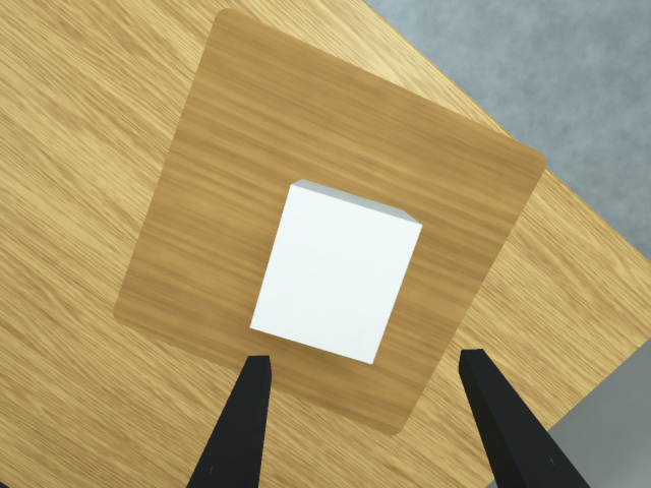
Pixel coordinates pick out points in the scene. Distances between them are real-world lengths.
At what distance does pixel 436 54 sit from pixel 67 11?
0.824 m

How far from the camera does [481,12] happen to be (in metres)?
0.928

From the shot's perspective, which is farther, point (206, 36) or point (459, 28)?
point (459, 28)

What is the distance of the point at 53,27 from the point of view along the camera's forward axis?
32.6 cm

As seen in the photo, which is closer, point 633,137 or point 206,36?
point 206,36

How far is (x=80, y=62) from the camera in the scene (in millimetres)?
331

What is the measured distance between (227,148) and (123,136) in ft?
0.292

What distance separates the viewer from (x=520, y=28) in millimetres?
932

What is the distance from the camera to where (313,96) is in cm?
32.9

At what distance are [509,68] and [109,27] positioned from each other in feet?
2.964

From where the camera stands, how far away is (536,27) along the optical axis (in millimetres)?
931

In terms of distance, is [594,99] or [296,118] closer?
[296,118]

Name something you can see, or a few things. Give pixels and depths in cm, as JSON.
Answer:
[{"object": "box", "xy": [335, 270], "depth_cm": 26.9}]

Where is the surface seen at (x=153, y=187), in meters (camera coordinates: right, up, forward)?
(-0.149, 0.049, 0.350)

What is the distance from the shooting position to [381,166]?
33.9cm

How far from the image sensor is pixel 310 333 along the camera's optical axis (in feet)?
0.913

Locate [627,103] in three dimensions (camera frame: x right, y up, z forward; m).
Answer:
(0.715, 0.334, 0.956)

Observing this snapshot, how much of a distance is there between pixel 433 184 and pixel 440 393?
196 mm
